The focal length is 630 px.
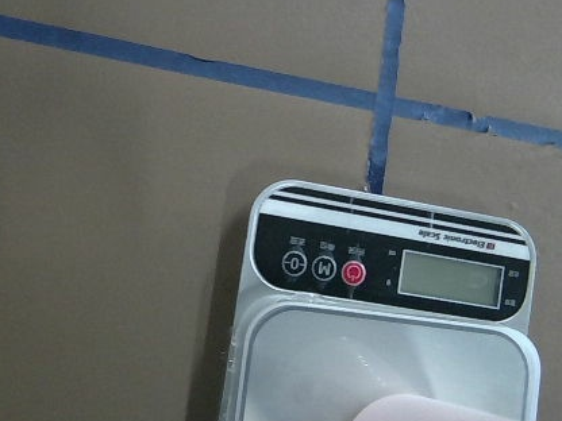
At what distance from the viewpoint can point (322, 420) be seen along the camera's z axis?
28.1 cm

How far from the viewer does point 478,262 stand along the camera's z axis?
1.040 feet

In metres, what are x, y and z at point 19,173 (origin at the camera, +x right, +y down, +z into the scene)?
(-0.121, -0.017, 0.286)

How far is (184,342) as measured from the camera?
0.30m

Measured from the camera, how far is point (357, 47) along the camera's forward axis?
0.33m

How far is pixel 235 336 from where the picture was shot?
0.29 meters

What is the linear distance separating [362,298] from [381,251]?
0.080ft

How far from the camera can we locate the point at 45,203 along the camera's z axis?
0.947ft

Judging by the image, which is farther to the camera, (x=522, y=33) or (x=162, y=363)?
(x=522, y=33)

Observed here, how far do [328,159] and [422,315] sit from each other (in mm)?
89

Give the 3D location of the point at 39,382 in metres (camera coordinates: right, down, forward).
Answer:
(-0.111, 0.080, 0.286)

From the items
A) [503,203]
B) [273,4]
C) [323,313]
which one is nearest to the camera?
[323,313]

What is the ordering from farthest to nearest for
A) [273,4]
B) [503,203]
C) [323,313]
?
[503,203], [273,4], [323,313]

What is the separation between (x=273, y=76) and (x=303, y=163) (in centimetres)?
4.7

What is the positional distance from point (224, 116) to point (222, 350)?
11.5 centimetres

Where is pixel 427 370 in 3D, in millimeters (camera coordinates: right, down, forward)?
(67, 74, 293)

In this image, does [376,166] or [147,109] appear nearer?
[147,109]

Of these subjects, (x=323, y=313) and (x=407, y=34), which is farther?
(x=407, y=34)

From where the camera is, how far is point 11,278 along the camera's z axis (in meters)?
0.28

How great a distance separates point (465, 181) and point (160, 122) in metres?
0.16

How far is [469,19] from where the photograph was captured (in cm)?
34.3

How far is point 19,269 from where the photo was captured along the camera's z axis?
285 millimetres

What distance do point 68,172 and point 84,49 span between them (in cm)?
5.9
